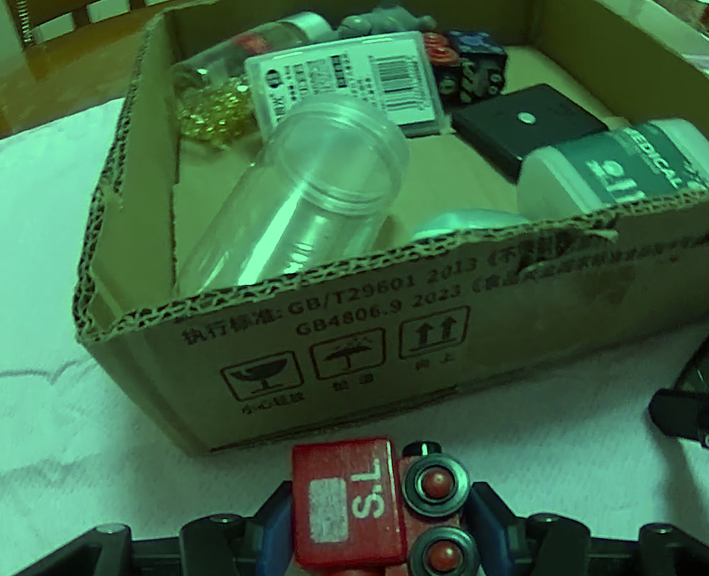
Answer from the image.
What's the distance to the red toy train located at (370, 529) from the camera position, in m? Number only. 0.121
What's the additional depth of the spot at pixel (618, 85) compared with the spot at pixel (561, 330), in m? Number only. 0.097
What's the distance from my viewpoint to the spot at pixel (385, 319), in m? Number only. 0.132
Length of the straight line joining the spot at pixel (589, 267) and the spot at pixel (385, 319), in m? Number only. 0.059
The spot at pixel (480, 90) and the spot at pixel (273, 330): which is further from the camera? spot at pixel (480, 90)
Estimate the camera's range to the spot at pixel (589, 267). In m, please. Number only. 0.136
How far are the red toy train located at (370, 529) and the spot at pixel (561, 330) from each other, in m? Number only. 0.088
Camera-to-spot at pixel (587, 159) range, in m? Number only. 0.173
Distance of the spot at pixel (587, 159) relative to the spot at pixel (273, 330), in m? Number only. 0.128
